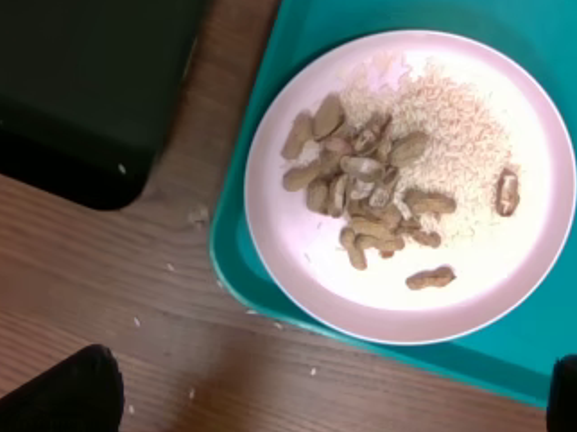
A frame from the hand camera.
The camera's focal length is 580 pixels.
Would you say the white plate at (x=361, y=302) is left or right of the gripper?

Right.

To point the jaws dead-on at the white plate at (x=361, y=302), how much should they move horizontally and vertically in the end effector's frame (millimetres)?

Right 15 mm / down 161 mm.

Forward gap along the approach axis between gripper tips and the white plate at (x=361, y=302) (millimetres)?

About 220 mm.

